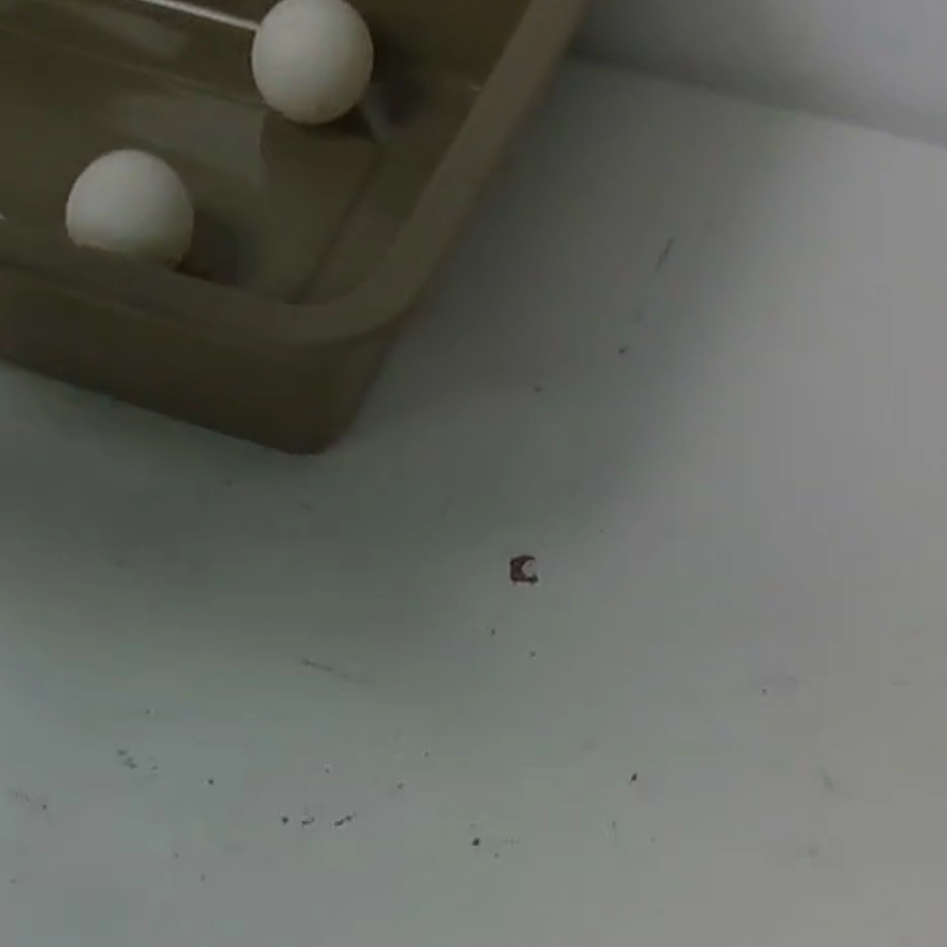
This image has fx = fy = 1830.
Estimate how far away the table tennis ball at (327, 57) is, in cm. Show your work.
Actual span ≈ 3.9 cm
Edge pixels: (252, 57), (372, 57)
Span in the image = 372 - 252 = 120 px
Depth = focal length * actual span / span in the image = 1830 * 3.9 / 120 = 59.5 cm
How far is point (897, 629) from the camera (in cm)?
51.1
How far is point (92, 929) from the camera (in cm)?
48.3
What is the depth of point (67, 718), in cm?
51.6
